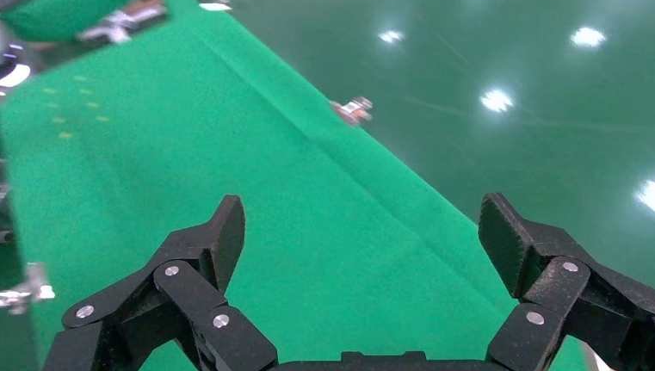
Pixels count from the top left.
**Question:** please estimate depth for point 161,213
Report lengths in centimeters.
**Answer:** Maybe 61cm.

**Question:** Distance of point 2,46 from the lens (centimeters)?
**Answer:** I'd estimate 159cm.

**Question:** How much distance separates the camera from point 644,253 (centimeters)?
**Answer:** It's 46cm away.

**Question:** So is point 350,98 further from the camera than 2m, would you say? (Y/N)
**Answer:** N

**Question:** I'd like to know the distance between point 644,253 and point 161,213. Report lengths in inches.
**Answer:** Estimated: 27in.

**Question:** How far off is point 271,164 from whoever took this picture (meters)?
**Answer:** The depth is 0.64m.

